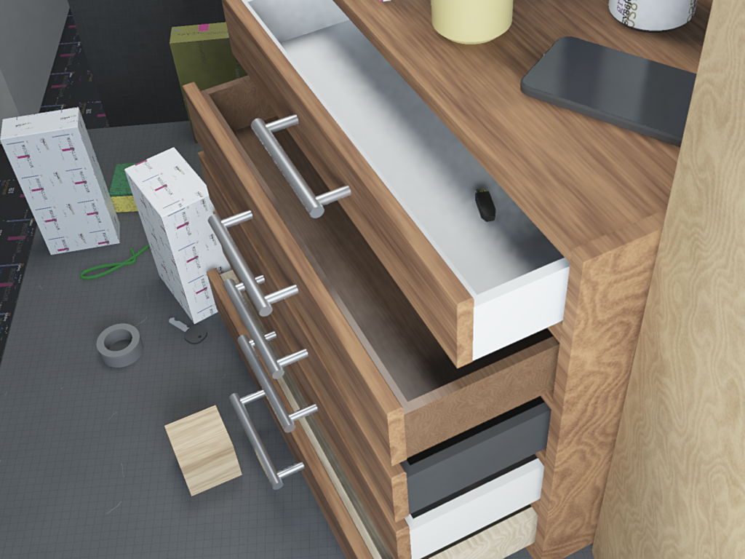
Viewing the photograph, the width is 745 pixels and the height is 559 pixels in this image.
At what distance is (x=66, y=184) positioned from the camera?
1143mm

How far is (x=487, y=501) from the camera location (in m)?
0.799

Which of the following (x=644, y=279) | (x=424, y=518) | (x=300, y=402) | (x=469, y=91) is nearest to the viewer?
(x=644, y=279)

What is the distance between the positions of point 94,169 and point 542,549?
0.664 meters

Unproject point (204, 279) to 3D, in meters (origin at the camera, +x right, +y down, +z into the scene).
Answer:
(-0.189, 0.000, 1.090)

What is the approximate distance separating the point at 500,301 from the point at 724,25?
0.220m

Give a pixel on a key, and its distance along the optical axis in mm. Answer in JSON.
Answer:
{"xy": [190, 332], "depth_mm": 1114}

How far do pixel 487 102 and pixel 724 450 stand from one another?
0.304 meters

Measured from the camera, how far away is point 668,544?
653mm

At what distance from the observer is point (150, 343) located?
1.110 meters

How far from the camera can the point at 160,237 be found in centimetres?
105.8

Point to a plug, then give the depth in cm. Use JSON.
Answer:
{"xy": [485, 204], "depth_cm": 73.1}

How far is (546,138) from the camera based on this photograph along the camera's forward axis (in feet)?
2.207

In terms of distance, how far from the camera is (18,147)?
3.586ft

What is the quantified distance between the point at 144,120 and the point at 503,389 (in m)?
1.158

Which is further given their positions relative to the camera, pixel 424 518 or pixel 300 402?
pixel 300 402

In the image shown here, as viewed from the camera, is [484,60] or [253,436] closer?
[484,60]

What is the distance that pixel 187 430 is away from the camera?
96.2 cm

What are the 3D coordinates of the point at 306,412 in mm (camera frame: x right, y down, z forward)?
(-59, 120, 875)
